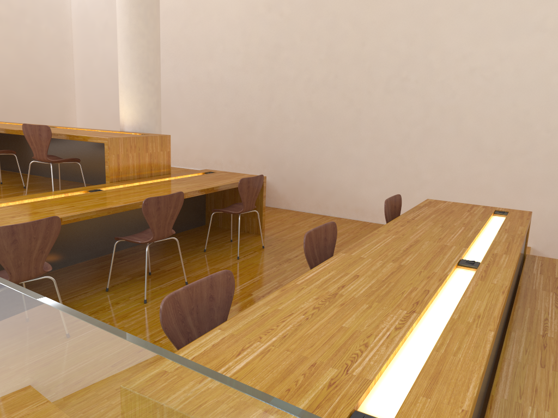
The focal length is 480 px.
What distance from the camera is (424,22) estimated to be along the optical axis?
5033 mm

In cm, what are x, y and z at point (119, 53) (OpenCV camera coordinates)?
(-162, -158, 490)

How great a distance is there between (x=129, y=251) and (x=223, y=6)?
11.9 feet

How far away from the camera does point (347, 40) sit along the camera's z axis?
5470 mm

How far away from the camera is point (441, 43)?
4.98 metres

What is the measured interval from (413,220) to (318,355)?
6.37ft

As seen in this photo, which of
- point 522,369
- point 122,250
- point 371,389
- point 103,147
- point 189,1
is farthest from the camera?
point 189,1

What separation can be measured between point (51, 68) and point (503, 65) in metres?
6.37

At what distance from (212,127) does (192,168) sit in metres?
0.70

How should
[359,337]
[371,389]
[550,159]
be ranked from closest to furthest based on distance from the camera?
1. [371,389]
2. [359,337]
3. [550,159]

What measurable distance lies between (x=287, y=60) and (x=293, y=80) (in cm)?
26

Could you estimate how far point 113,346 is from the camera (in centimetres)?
110

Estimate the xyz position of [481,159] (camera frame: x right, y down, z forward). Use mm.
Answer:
(2087, -507, 4970)

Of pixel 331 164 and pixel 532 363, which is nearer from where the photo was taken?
pixel 532 363

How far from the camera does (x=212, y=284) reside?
1713mm

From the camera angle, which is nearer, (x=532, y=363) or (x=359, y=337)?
(x=359, y=337)

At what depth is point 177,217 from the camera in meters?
4.86

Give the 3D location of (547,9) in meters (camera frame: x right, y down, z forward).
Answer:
(2.49, -1.85, 4.48)

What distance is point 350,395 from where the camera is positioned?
1180 millimetres

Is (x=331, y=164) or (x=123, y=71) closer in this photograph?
(x=123, y=71)

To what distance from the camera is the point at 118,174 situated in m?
4.19

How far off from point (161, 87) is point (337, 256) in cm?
542

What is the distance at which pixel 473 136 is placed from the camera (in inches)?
196
